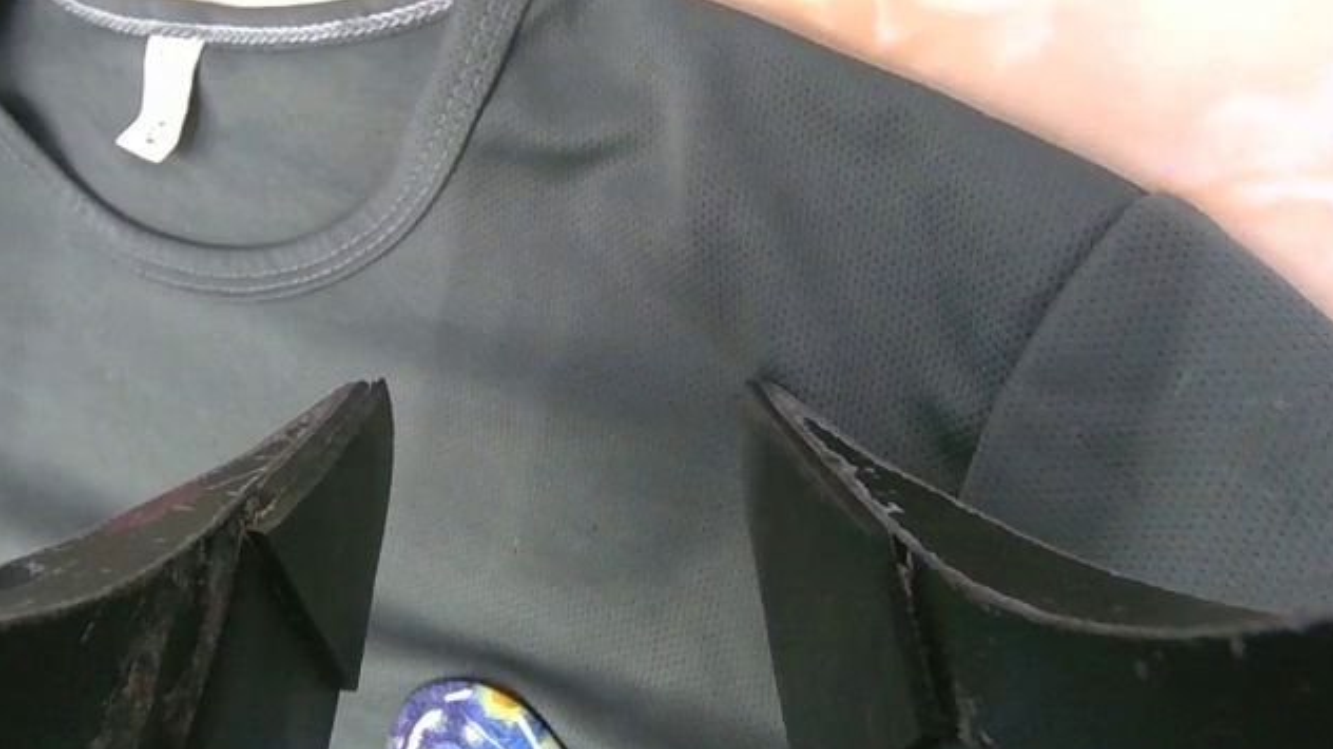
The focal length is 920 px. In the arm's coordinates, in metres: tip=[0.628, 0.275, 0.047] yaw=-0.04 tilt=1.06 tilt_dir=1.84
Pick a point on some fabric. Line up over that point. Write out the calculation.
Fabric: pixel (536, 193)
Going straight down, the gripper lands at: (585, 397)
Offset right in the image: about -0.009 m
Offset up in the image: about 0.036 m
Image right, in the arm's axes = (cos(yaw), sin(yaw)) = (cos(-0.04), sin(-0.04)) = (0.999, -0.040)
Image up, in the arm's axes = (-sin(yaw), cos(yaw)) = (0.040, 0.999)
Move = offset right * image right + offset up * image up = -0.009 * (0.999, -0.040) + 0.036 * (0.040, 0.999) = (-0.008, 0.036) m
Target = tip + move = (0.628, 0.275) + (-0.008, 0.036) = (0.620, 0.311) m
Distance to move = sqrt((-0.008)^2 + 0.036^2) = 0.037 m
Already lined up (within 0.02 m)? 0.037 >= 0.02, so no
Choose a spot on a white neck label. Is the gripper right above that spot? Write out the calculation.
White neck label: pixel (171, 53)
Going straight down, the gripper lands at: (585, 397)
Offset right in the image: about -0.112 m
Offset up in the image: about 0.079 m
Image right, in the arm's axes = (cos(yaw), sin(yaw)) = (cos(-0.04), sin(-0.04)) = (0.999, -0.040)
Image up, in the arm's axes = (-sin(yaw), cos(yaw)) = (0.040, 0.999)
Move = offset right * image right + offset up * image up = -0.112 * (0.999, -0.040) + 0.079 * (0.040, 0.999) = (-0.109, 0.083) m
Target = tip + move = (0.628, 0.275) + (-0.109, 0.083) = (0.519, 0.358) m
Distance to move = sqrt((-0.109)^2 + 0.083^2) = 0.137 m
Lined up (within 0.02 m)? 0.137 >= 0.02, so no
